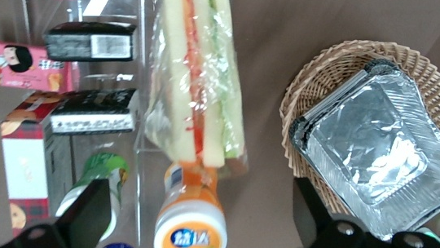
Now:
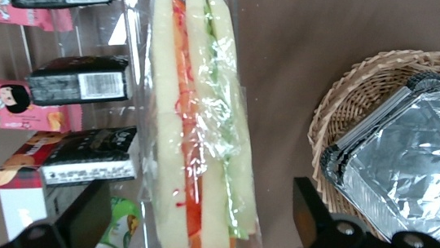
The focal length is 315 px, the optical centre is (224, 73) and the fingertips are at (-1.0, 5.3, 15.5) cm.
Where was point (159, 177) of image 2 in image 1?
[172, 110]
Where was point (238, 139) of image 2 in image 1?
[232, 86]
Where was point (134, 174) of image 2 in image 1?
[132, 126]
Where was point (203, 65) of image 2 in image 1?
[206, 30]
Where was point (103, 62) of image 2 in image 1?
[112, 27]
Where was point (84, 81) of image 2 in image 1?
[96, 41]
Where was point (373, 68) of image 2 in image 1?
[338, 52]
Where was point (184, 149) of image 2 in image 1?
[192, 90]
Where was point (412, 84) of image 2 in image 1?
[369, 68]
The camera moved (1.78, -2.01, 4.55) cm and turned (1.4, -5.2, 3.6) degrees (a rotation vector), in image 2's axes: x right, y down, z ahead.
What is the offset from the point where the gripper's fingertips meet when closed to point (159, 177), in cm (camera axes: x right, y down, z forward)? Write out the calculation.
In image 1: (172, 110)
Lens distortion: small
Without the rotation = (172, 110) rotated by (-1.4, 5.2, -3.6) degrees = (204, 120)
Disparity in y = 120 - 177 = -57 px
Pixels from centre = 120 - 73 = 47 px
Depth = (focal length × move down - pixels from centre × move ahead) / disparity = (315 × (-2.01) - 47 × 4.55) / (-57) = (-633.15 - 213.85) / (-57) = -847 / (-57) = 14.9 cm
Right of the camera = (x - centre x) × depth / focal length = (159 - 224) × 14.9 / 315 = -3.1 cm
Down from the camera = (y - centre y) × depth / focal length = (177 - 73) × 14.9 / 315 = 4.9 cm
Offset = (right, down, depth) - fingertips = (-3.1, 4.9, 14.9) - (-1.0, 5.3, 15.5) = (-2.1, -0.4, -0.6) cm
Between the fingers? maybe
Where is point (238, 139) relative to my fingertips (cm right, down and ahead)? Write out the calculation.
In image 1: (232, 86)
Lens distortion: small
Without the rotation = (232, 86) rotated by (-1.4, 5.2, -3.6) degrees = (262, 92)
Disparity in y = 92 - 139 = -47 px
Pixels from centre = 92 - 73 = 19 px
Depth = (focal length × move down - pixels from centre × move ahead) / disparity = (315 × (-2.01) - 19 × 4.55) / (-47) = (-633.15 - 86.45) / (-47) = -719.6 / (-47) = 15.3 cm
Right of the camera = (x - centre x) × depth / focal length = (238 - 224) × 15.3 / 315 = 0.7 cm
Down from the camera = (y - centre y) × depth / focal length = (139 - 73) × 15.3 / 315 = 3.2 cm
Offset = (right, down, depth) - fingertips = (0.7, 3.2, 15.3) - (-1.0, 5.3, 15.5) = (1.7, -2.1, -0.2) cm
Between the fingers? no
